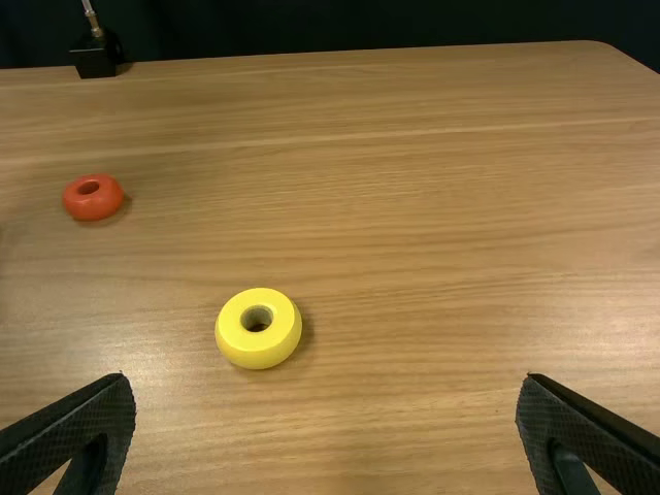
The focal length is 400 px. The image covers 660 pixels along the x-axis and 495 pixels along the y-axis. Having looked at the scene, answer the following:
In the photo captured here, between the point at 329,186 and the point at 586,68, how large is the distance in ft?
1.358

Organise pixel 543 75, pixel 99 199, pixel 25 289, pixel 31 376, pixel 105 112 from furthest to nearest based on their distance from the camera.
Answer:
pixel 543 75, pixel 105 112, pixel 99 199, pixel 25 289, pixel 31 376

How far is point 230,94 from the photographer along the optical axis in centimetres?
47.2

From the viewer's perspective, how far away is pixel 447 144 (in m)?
0.387

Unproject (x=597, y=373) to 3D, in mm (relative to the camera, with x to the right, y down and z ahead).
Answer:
(152, 69, 220)

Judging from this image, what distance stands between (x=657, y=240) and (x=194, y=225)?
0.347 meters

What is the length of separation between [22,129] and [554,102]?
585 mm

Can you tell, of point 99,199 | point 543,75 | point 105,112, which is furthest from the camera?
point 543,75

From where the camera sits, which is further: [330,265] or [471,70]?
[471,70]

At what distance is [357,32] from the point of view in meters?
0.615

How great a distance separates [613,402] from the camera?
0.682 ft

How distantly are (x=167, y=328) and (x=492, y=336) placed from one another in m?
0.197

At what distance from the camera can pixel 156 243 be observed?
29.8 cm

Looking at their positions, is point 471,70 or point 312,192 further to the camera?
point 471,70

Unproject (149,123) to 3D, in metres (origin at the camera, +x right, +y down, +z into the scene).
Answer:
(-0.187, -0.135, 0.427)

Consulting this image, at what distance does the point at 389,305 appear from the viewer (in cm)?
25.5

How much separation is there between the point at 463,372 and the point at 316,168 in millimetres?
217

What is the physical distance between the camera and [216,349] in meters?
0.235

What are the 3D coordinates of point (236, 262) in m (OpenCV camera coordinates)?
(-0.061, 0.009, 0.283)

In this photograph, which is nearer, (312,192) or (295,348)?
(295,348)

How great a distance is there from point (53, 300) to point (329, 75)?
397 mm

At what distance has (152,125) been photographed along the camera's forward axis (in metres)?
0.423

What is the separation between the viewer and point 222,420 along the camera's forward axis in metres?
0.206
